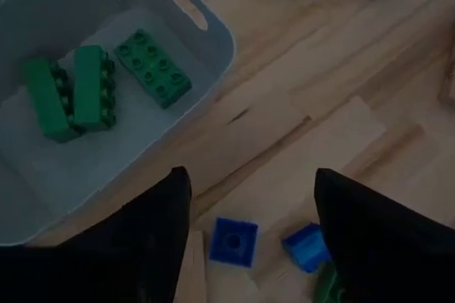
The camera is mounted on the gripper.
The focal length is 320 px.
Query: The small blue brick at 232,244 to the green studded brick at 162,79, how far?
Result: 143 mm.
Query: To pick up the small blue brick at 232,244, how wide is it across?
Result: 33 mm.
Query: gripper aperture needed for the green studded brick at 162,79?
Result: 31 mm.
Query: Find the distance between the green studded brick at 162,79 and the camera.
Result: 263 mm.
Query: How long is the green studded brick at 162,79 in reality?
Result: 67 mm.
